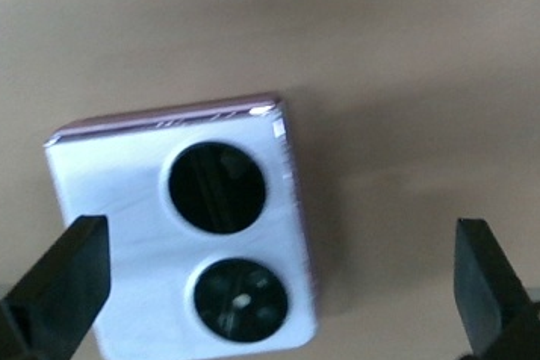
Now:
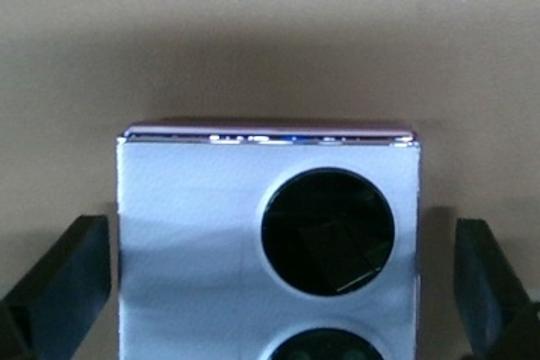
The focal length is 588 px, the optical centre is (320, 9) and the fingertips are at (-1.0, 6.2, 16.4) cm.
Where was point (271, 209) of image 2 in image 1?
[172, 176]
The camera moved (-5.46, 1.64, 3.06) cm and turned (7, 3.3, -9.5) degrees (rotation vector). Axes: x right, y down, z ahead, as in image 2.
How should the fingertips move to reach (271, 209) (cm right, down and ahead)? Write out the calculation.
Same point in image 1: (172, 176)
Lens distortion: small
Without the rotation = (172, 176) rotated by (-7, -3.3, 9.5) degrees = (95, 229)
Parallax in x = 95 − 271 = -176 px
Pixels from centre = 95 − 320 = -225 px
Depth = (focal length × move right − pixels from centre × move ahead) / parallax = (588 × (-5.46) − (-225) × 3.06) / (-176) = (-3210.48 − (-688.5)) / (-176) = -2521.98 / (-176) = 14.3 cm
Right of the camera = (x − centre x) × depth / focal length = (271 − 320) × 14.3 / 588 = -1.2 cm
Down from the camera = (y − centre y) × depth / focal length = (209 − 9) × 14.3 / 588 = 4.9 cm
Offset = (right, down, depth) − fingertips = (-1.2, 4.9, 14.3) − (-1.0, 6.2, 16.4) = (-0.2, -1.3, -2.1) cm
Between the fingers? maybe
